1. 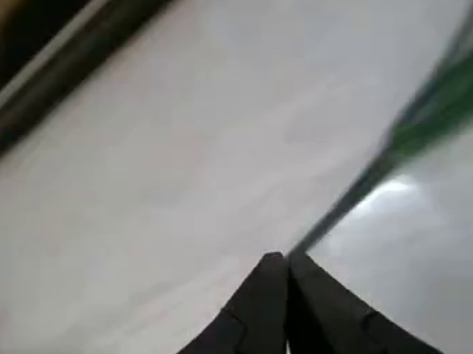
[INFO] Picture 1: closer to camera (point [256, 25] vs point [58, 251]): point [256, 25]
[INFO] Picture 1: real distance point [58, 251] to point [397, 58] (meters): 0.248
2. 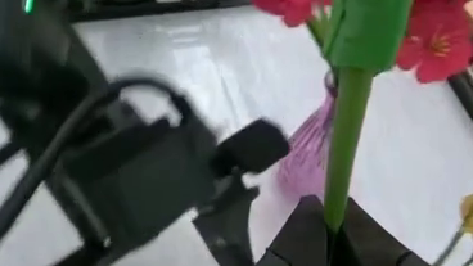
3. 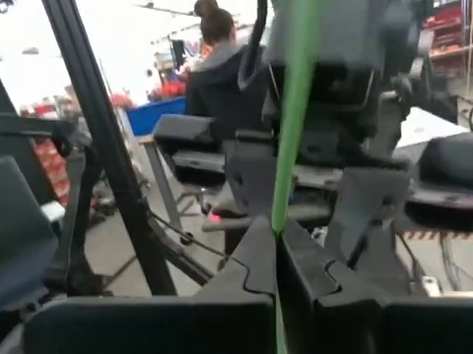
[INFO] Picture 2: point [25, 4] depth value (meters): 0.145
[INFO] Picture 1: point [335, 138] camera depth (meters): 0.225
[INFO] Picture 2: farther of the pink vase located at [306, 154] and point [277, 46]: point [277, 46]
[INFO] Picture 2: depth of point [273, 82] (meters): 0.480
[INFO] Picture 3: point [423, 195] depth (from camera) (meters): 0.178
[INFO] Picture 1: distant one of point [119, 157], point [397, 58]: point [119, 157]
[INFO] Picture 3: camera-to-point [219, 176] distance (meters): 0.209
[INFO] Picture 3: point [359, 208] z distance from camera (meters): 0.155
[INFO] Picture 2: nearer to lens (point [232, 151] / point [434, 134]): point [232, 151]
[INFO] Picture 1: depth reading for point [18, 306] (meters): 0.325
